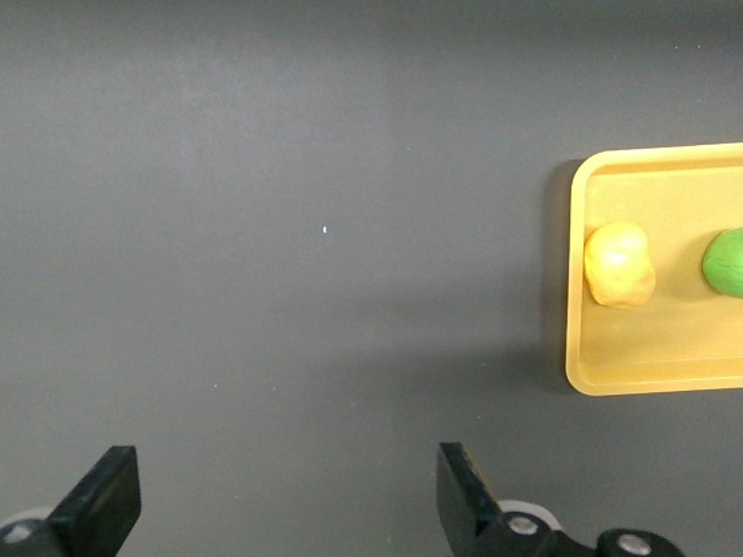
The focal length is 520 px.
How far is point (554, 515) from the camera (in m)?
0.626
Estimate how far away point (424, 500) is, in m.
0.623
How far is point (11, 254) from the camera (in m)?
0.569
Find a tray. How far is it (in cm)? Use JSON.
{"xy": [677, 343], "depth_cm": 58.0}
